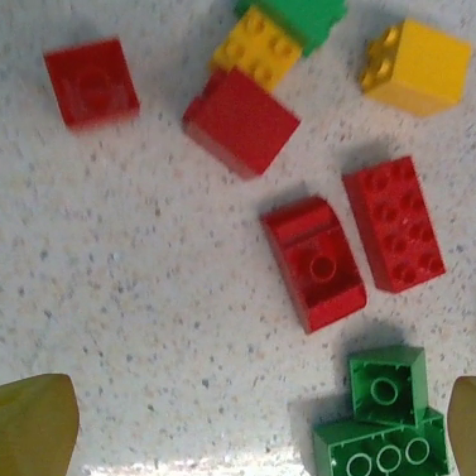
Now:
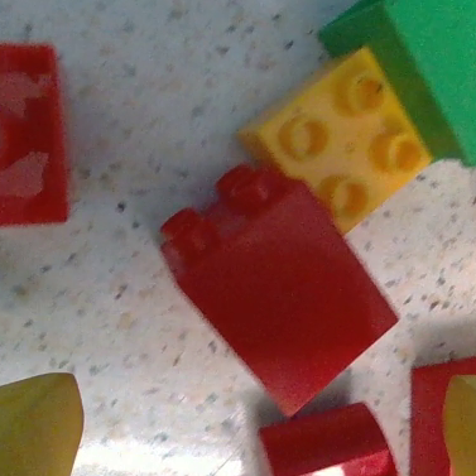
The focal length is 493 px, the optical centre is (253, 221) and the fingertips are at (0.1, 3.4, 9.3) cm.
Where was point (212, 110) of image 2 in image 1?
[191, 60]
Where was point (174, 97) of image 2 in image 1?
[172, 59]
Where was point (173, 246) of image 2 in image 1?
[188, 125]
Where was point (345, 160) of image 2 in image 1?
[255, 55]
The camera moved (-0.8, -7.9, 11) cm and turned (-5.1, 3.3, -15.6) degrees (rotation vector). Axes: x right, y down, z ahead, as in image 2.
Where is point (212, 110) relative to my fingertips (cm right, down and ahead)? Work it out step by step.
Match in image 1: (191, 60)
Lens distortion: small
With the camera's turn undone = (191, 60) rotated by (5.1, -3.3, 15.6) degrees = (213, -6)
Shift in y = -6 - 110 = -116 px
Pixels from centre = -6 - 221 = -227 px
Depth = (focal length × move down - pixels from centre × move ahead) / shift = (493 × (-7.9) - (-227) × 11) / (-116) = (-3894.7 - (-2497)) / (-116) = -1397.7 / (-116) = 12.0 cm
Right of the camera = (x - centre x) × depth / focal length = (212 - 253) × 12.0 / 493 = -1.0 cm
Down from the camera = (y - centre y) × depth / focal length = (110 - 221) × 12.0 / 493 = -2.7 cm
Offset = (right, down, depth) - fingertips = (-1.0, -2.7, 12.0) - (0.1, 3.4, 9.3) = (-1.1, -6.1, 2.7) cm
Between the fingers? no
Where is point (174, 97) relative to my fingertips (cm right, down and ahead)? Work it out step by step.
Match in image 1: (172, 59)
Lens distortion: small
With the camera's turn undone = (172, 59) rotated by (5.1, -3.3, 15.6) degrees = (194, -13)
Shift in y = -13 - 97 = -110 px
Pixels from centre = -13 - 221 = -234 px
Depth = (focal length × move down - pixels from centre × move ahead) / shift = (493 × (-7.9) - (-234) × 11) / (-110) = (-3894.7 - (-2574)) / (-110) = -1320.7 / (-110) = 12.0 cm
Right of the camera = (x - centre x) × depth / focal length = (174 - 253) × 12.0 / 493 = -1.9 cm
Down from the camera = (y - centre y) × depth / focal length = (97 - 221) × 12.0 / 493 = -3.0 cm
Offset = (right, down, depth) - fingertips = (-1.9, -3.0, 12.0) - (0.1, 3.4, 9.3) = (-2.0, -6.4, 2.7) cm
Between the fingers? no
